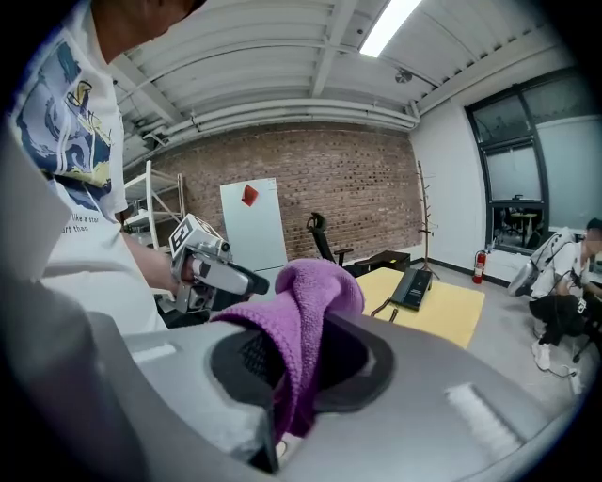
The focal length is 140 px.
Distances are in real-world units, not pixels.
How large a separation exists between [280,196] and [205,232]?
5.378 feet

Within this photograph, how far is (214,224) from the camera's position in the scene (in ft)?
5.393

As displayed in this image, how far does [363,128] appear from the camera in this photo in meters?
1.816

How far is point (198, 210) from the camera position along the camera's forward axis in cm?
158.3

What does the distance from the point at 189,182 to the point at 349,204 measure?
7.223 ft

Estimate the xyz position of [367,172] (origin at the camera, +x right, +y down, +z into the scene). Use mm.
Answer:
(895, -976, 1907)

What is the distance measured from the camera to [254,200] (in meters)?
1.147

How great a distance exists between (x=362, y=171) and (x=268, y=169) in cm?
131.8

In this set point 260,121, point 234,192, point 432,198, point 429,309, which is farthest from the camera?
point 432,198

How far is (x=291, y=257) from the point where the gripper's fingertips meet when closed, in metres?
1.789

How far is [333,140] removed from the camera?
1.772 metres

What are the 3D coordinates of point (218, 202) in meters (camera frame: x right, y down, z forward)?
(-1.111, -0.457, 1.618)

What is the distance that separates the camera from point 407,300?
0.425 m

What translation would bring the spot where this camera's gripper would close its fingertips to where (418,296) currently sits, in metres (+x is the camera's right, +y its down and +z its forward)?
(0.407, 0.152, 0.310)

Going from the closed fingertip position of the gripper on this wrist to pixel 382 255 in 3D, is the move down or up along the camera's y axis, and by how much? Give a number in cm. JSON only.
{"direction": "down", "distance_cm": 15.4}

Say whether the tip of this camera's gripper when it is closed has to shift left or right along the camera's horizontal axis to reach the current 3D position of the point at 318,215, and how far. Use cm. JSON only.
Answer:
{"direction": "right", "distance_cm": 10.9}

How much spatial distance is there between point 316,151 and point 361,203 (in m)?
0.966

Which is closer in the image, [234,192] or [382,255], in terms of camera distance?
[234,192]

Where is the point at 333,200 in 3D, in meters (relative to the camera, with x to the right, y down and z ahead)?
(0.364, -0.525, 1.876)

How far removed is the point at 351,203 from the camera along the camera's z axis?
1.923 meters

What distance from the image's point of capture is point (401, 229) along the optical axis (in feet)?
6.856

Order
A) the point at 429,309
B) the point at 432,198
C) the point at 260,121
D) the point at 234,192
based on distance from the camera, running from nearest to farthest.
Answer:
the point at 429,309 < the point at 234,192 < the point at 260,121 < the point at 432,198

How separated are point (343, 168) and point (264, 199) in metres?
1.282

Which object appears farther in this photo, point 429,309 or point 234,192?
point 234,192

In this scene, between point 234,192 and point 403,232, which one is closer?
point 234,192

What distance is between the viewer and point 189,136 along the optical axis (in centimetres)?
126.7

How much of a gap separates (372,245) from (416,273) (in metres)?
1.634
